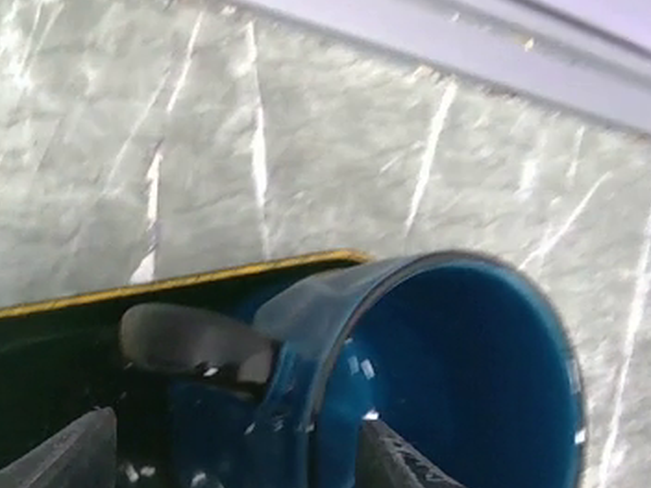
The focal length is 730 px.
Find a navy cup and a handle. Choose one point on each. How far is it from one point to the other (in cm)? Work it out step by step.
Navy cup: pixel (452, 378), depth ~ 21.1 cm
Handle: pixel (200, 346), depth ~ 14.7 cm
Offset across the image ~ 6.8 cm
Depth offset = 21.1 - 14.7 = 6.4 cm
Straight-line distance = sqrt(offset across the image**2 + depth offset**2) = sqrt(6.8**2 + 6.4**2) = 9.3 cm
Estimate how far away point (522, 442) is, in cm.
19.9
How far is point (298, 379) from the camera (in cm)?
15.1
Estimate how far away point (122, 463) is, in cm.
21.9
